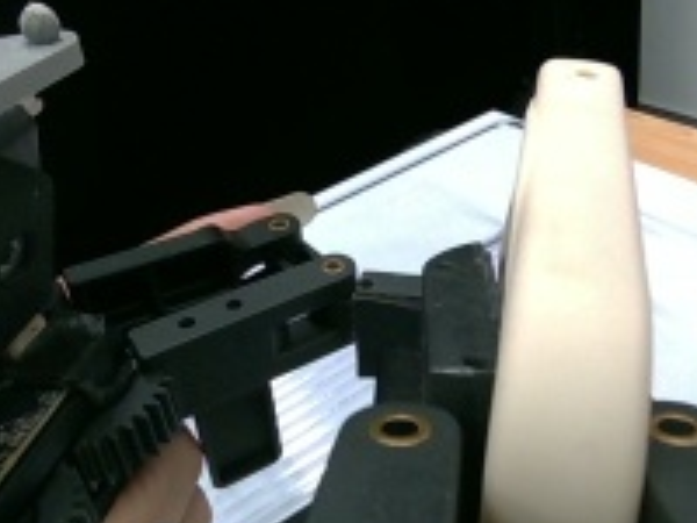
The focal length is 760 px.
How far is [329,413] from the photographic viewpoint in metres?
0.370

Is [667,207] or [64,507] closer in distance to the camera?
[64,507]

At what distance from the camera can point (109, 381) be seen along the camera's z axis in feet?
0.496

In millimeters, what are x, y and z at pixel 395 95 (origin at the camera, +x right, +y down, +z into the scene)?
(92, -309, 1413)

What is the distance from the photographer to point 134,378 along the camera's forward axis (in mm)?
155

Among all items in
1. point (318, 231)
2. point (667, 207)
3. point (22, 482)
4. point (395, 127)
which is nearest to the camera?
point (22, 482)

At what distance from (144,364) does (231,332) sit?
18 millimetres

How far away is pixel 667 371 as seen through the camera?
342mm

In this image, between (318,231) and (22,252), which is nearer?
(22,252)

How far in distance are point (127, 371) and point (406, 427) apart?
0.093m

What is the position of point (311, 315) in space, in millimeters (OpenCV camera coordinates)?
(-8, 12, 172)

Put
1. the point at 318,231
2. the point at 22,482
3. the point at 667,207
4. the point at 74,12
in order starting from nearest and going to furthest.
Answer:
the point at 22,482 → the point at 667,207 → the point at 318,231 → the point at 74,12

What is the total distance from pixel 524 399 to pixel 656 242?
39.3cm

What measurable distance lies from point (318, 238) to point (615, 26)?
117.4cm

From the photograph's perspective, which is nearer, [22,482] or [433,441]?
[433,441]

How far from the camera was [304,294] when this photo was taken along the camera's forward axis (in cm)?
16.5

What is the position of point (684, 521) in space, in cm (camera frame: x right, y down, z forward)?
(2.8, 2.2, 6.0)

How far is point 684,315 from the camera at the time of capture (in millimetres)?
370

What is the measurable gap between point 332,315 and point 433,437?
10.0 cm

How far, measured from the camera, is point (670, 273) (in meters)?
0.400

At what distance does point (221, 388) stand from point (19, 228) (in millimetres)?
51

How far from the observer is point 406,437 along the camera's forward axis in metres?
0.075

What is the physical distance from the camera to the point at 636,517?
0.217 ft
